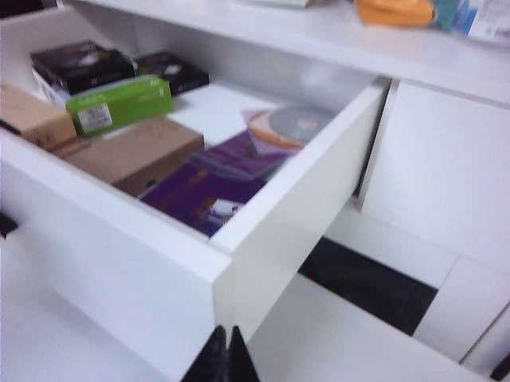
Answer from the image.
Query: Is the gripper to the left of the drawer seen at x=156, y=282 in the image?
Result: no
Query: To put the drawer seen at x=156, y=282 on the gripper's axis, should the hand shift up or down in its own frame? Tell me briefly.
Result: Go down.
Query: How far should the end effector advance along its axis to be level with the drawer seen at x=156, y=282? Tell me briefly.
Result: Around 93 millimeters forward.
